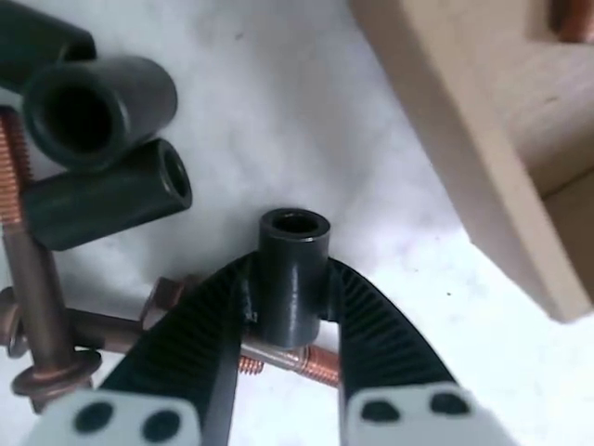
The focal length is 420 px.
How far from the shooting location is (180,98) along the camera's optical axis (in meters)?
0.101

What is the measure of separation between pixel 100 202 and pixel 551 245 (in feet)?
0.297

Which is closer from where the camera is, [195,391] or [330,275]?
[195,391]

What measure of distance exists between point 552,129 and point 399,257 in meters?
0.051

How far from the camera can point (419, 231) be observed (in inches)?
4.61

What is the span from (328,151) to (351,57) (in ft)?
0.076

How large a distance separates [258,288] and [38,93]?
0.218 feet

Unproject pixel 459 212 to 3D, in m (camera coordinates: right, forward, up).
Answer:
(0.041, 0.112, 0.003)

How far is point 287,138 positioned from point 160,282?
50mm

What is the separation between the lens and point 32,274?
94mm

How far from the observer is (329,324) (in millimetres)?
126

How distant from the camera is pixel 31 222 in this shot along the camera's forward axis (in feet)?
0.301

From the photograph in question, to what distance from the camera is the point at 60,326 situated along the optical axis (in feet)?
0.319

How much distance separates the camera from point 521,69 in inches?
4.03

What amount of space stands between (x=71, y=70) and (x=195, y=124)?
3.7 cm

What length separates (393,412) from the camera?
0.241 ft

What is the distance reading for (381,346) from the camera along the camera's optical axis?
0.091m

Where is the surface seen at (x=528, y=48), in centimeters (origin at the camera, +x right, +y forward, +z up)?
(5.3, 10.1, 4.2)

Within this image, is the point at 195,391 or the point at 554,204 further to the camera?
the point at 554,204

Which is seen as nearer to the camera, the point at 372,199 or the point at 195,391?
the point at 195,391

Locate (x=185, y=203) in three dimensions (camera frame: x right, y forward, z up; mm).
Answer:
(-28, 97, 5)
